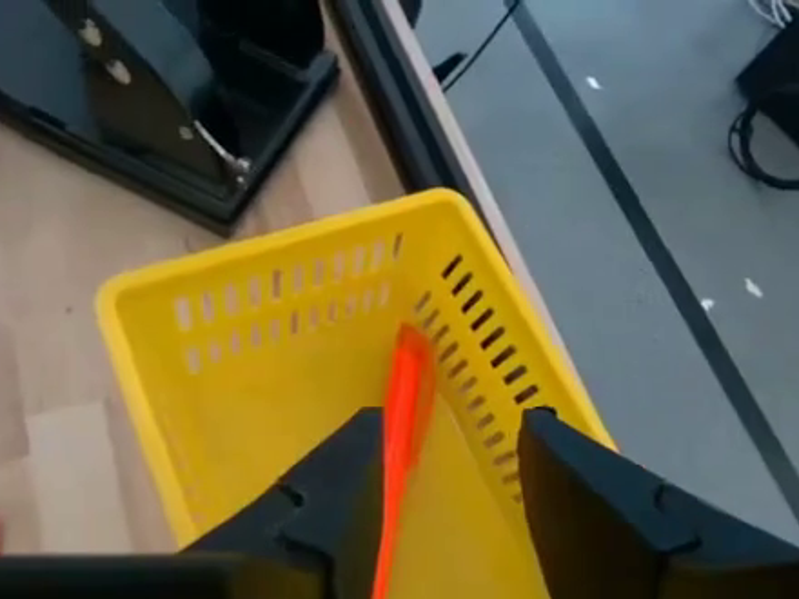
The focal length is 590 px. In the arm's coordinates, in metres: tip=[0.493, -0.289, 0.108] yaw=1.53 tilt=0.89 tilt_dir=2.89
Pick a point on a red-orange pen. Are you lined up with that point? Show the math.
Red-orange pen: pixel (398, 452)
Going straight down, the gripper lands at: (360, 530)
Error right in the image: about 0.009 m
Error up in the image: about 0.022 m
Image right, in the arm's axes = (cos(yaw), sin(yaw)) = (cos(1.53), sin(1.53)) = (0.041, 0.999)
Image up, in the arm's axes = (-sin(yaw), cos(yaw)) = (-0.999, 0.041)
Move = error right * image right + error up * image up = 0.009 * (0.041, 0.999) + 0.022 * (-0.999, 0.041) = (-0.022, 0.010) m
Target = tip + move = (0.493, -0.289) + (-0.022, 0.010) = (0.471, -0.279) m
Length of the move = sqrt((-0.022)^2 + 0.010^2) = 0.024 m
Lined up (within 0.02 m)? 0.024 >= 0.02, so no
